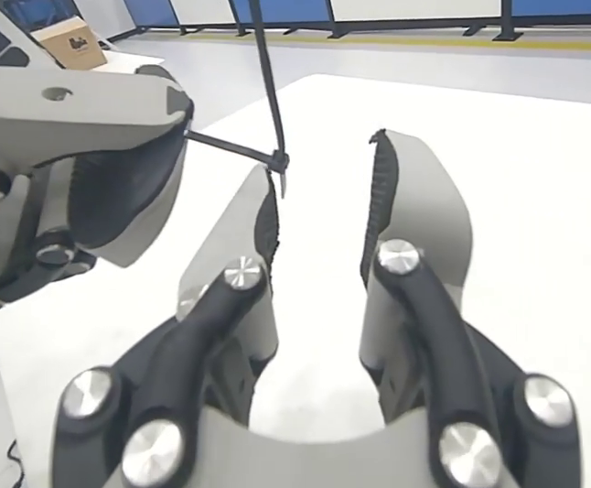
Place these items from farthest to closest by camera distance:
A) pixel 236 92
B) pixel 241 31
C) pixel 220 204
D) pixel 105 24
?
pixel 105 24, pixel 241 31, pixel 236 92, pixel 220 204

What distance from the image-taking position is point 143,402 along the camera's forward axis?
71 millimetres

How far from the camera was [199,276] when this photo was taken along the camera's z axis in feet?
0.303

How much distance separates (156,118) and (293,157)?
0.427 metres

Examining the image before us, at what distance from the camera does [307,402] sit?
27.5 cm

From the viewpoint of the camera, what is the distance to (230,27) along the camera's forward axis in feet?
12.162

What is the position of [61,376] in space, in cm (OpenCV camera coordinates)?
(-17.6, 9.7, 34.8)

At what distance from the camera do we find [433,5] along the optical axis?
2.308 meters

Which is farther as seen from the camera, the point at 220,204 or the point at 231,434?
the point at 220,204

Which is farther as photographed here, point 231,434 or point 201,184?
point 201,184

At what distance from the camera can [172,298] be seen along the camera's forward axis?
381 millimetres

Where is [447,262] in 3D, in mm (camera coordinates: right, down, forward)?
(36, 3, 95)

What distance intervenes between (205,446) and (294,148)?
0.496 m

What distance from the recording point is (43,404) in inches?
13.12

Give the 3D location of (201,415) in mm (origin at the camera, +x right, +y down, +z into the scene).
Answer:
(-14, 26, 71)

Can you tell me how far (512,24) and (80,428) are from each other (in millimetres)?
2695

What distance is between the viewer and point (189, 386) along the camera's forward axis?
72mm

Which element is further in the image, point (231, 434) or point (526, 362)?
point (526, 362)

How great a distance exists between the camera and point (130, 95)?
10.3 cm

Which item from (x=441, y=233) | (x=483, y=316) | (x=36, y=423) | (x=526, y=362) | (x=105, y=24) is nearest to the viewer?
(x=441, y=233)

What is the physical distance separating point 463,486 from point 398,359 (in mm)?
27
